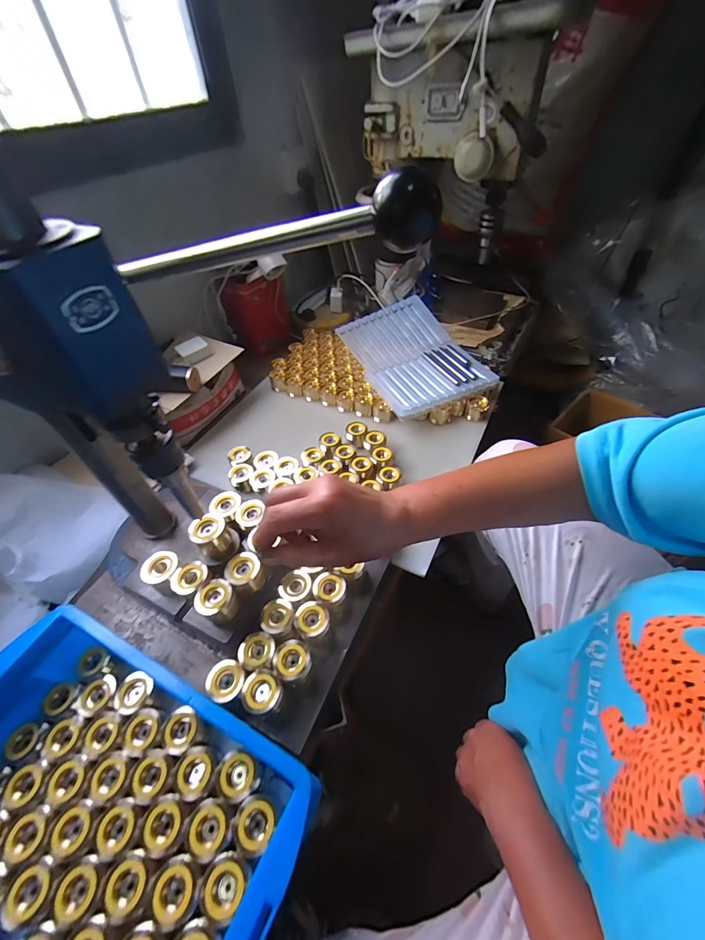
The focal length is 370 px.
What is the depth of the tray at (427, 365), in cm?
78.8
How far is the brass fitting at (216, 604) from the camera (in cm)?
42.3
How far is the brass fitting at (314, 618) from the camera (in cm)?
44.7
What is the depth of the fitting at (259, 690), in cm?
40.1
